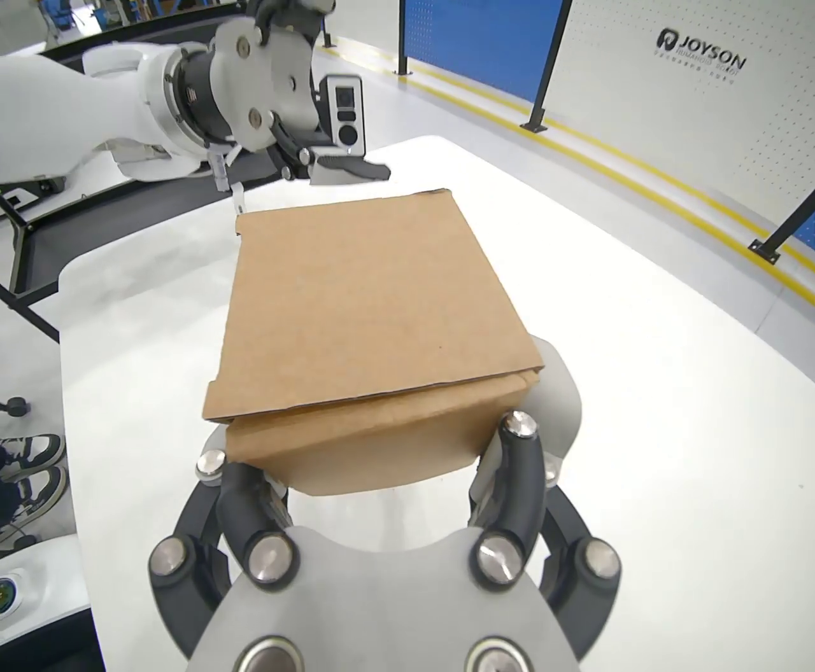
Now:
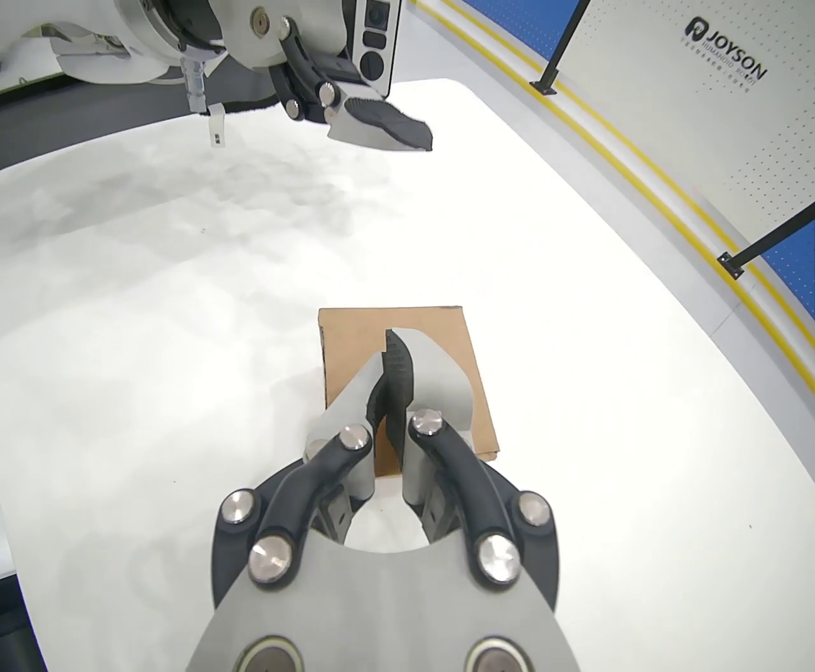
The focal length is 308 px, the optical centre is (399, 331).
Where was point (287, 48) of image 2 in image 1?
[275, 132]
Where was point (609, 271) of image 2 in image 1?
[596, 263]
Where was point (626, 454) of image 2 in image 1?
[637, 425]
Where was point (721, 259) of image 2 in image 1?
[752, 247]
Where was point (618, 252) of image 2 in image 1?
[603, 245]
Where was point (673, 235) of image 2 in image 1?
[695, 233]
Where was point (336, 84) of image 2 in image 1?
[310, 148]
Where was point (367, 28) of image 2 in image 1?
[339, 109]
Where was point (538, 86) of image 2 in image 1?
[529, 126]
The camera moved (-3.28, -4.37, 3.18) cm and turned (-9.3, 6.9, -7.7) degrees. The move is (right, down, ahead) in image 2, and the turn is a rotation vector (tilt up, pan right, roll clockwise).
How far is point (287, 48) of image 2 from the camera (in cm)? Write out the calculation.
Same point in image 1: (275, 132)
Lens distortion: too large to triangulate
Depth by eye ≈ 12.9 cm
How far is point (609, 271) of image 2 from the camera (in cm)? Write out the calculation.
Same point in image 1: (596, 263)
Lens distortion: too large to triangulate
Depth by eye ≈ 33.9 cm
